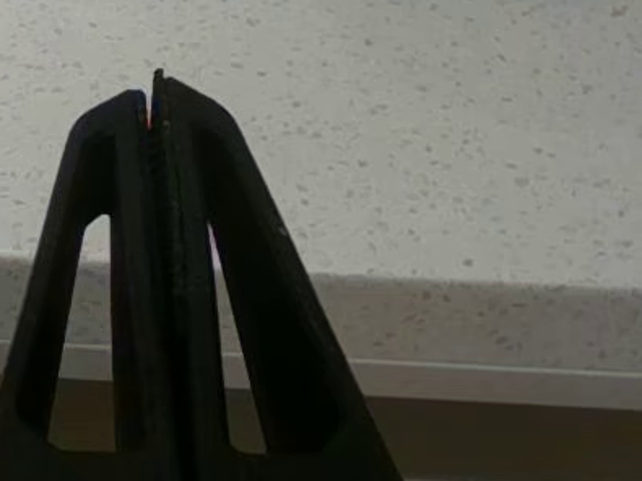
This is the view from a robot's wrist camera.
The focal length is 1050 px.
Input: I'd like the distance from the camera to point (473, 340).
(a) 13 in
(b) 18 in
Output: a
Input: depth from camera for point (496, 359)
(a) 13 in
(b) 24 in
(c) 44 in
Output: a
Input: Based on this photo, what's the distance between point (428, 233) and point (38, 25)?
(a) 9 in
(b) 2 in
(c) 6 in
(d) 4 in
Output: c
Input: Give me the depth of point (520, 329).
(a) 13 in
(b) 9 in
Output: a
